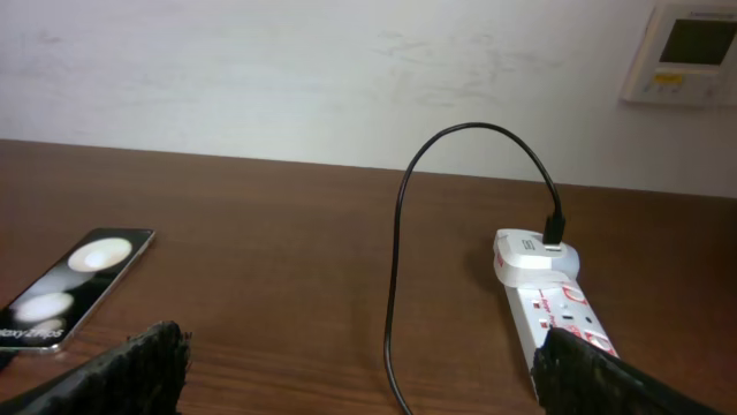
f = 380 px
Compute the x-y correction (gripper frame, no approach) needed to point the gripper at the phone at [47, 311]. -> The sideways and vertical offset from the gripper's axis to the phone at [47, 311] is 0.276 meters to the left and 0.145 meters down.
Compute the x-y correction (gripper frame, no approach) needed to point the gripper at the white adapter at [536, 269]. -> You'd move 0.157 meters to the right and 0.125 meters down.
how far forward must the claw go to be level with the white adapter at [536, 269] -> 0.219 meters from the fingertips.
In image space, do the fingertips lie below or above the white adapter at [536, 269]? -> In the image, the fingertips are below the white adapter at [536, 269].
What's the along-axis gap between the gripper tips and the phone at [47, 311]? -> Still 0.180 meters.
